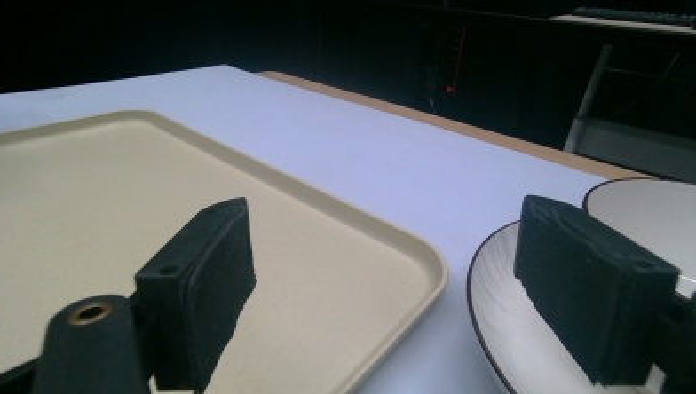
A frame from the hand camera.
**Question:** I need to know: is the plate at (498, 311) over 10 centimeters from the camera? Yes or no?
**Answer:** yes

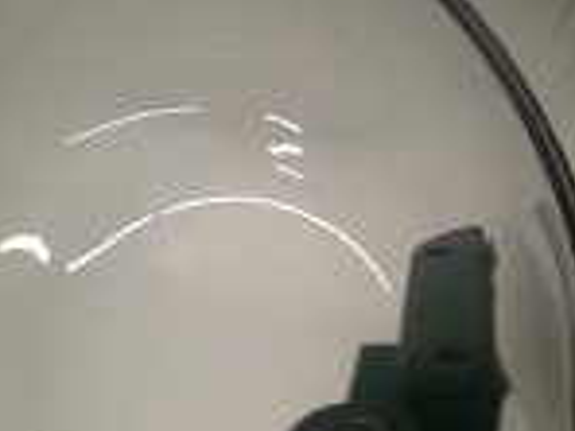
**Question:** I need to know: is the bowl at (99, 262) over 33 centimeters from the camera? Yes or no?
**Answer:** no

